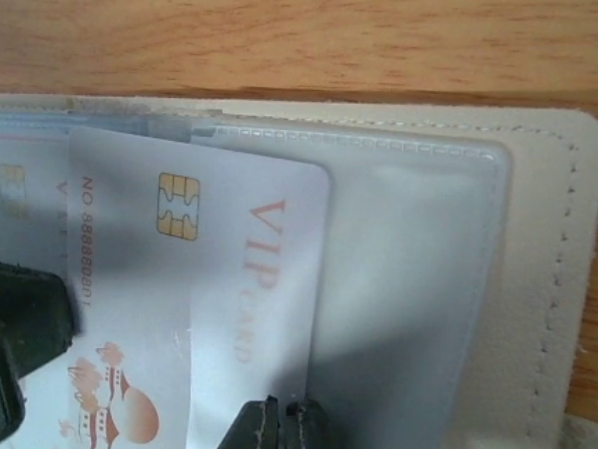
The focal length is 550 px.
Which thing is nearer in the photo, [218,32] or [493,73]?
[493,73]

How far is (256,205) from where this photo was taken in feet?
0.29

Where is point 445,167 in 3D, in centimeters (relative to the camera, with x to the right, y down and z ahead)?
(2.0, -0.8, 7.5)

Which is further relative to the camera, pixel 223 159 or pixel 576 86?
pixel 223 159

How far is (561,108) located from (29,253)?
0.10 m

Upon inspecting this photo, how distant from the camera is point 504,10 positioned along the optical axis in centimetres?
7.2

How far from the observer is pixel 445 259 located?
76mm

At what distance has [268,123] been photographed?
8.9 cm

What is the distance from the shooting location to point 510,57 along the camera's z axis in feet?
0.24

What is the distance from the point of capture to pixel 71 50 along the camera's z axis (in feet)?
0.38

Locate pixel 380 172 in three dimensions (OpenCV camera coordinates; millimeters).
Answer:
(12, -8, 79)

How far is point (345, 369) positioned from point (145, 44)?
71 millimetres

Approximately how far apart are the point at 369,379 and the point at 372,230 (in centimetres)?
2.3

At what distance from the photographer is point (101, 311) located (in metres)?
0.11

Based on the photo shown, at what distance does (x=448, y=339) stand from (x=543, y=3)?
46 millimetres

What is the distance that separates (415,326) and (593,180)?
30 mm

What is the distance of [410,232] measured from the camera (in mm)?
78

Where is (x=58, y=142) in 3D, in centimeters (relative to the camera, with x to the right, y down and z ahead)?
(-4.8, -1.6, 10.7)

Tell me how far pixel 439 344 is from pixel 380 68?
0.04 m

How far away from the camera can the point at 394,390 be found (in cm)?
8.3
